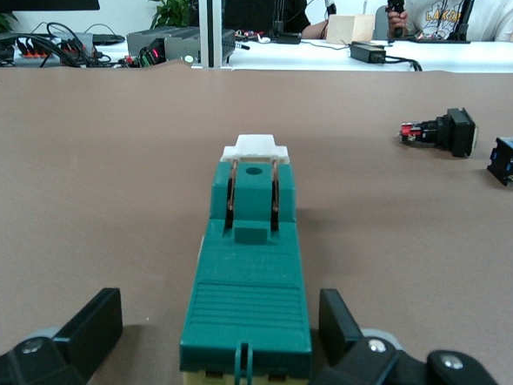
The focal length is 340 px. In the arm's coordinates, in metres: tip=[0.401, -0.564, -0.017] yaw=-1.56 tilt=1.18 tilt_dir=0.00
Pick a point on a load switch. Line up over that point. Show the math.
Load switch: at (252, 263)
Going straight down, the gripper lands at: (220, 307)
Offset right in the picture ≈ 0.014 m
Offset up in the picture ≈ -0.008 m, after correcting for the viewing angle (in raw pixels, the point is above the landing spot)
Picture right, in the arm's axes = (cos(yaw), sin(yaw)) = (cos(-1.56), sin(-1.56)) = (0.011, -1.000)
Picture up, in the arm's axes = (-sin(yaw), cos(yaw)) = (1.000, 0.011)
Move = offset right × picture right + offset up × picture up = 0.014 × (0.011, -1.000) + (-0.008) × (1.000, 0.011) = (-0.008, -0.014) m
Target = tip + move = (0.401, -0.564) + (-0.008, -0.014) = (0.393, -0.578) m
Distance to move = √((-0.008)² + (-0.014)²) = 0.016 m
Lined up before the move (within 0.02 m)? 0.016 < 0.02, so yes
